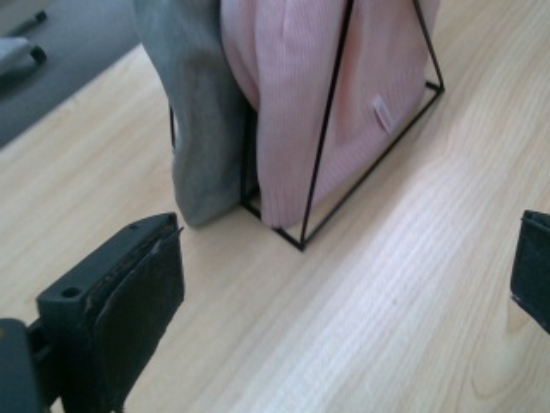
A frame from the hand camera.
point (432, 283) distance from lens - 23.6 centimeters
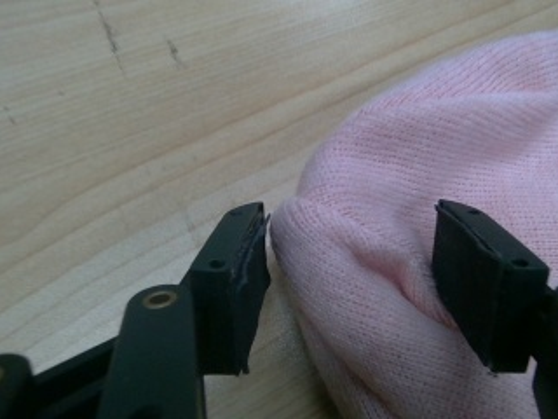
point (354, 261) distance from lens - 9.4 centimeters
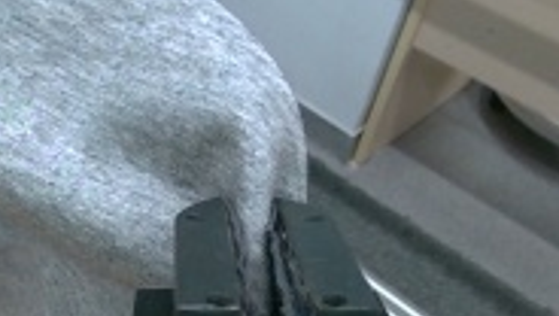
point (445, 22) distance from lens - 136.2 centimeters
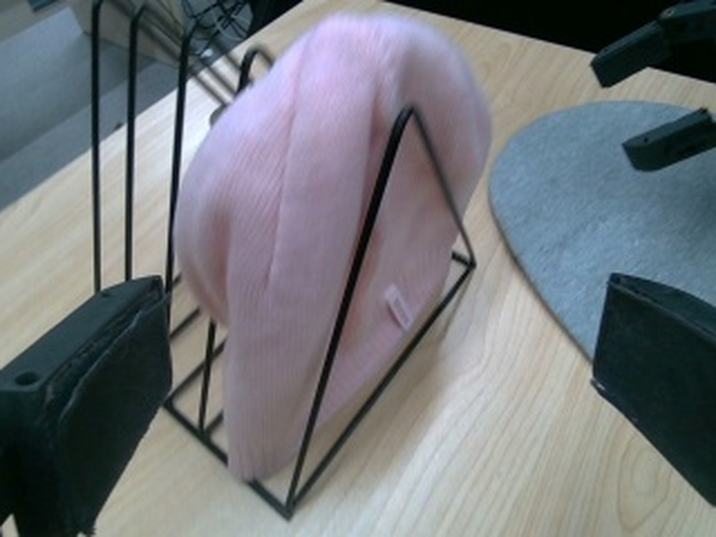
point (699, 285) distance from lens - 30.9 centimeters
